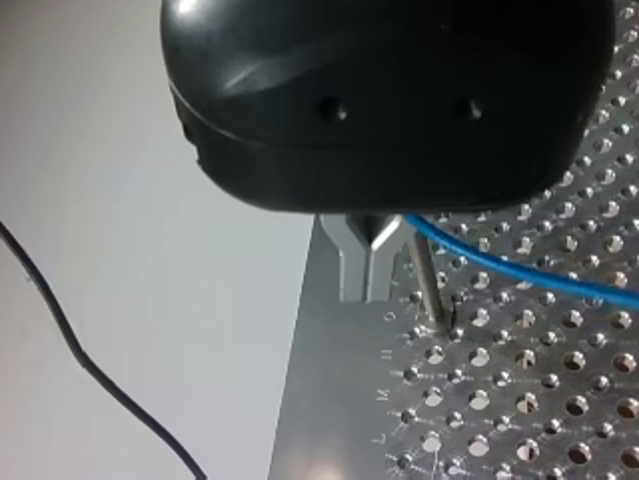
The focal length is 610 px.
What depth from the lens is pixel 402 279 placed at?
310 mm

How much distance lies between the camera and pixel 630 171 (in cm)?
30.8

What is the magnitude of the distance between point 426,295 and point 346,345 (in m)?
0.054

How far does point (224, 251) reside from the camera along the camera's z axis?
1.181ft

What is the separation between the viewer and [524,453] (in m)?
0.253

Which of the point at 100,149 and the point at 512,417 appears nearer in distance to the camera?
the point at 512,417

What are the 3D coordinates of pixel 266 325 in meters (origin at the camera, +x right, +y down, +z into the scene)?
(-0.029, 0.046, 0.326)

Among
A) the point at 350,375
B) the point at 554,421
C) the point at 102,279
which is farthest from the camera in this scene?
the point at 102,279

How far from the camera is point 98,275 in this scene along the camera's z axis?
38.1 cm

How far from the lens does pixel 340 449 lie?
0.273 m

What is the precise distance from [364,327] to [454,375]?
0.163 ft

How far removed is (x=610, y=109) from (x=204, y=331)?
25.2 centimetres

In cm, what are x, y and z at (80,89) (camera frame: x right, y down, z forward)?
(-19.6, -12.3, 50.4)

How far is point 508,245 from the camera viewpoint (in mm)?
304

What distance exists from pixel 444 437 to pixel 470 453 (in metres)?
0.013

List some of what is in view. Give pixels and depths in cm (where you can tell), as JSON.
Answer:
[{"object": "thin post", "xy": [428, 287], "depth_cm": 26.2}, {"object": "blue cable", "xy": [580, 289]}]

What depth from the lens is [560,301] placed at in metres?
0.282

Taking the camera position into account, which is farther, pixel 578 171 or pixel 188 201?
pixel 188 201
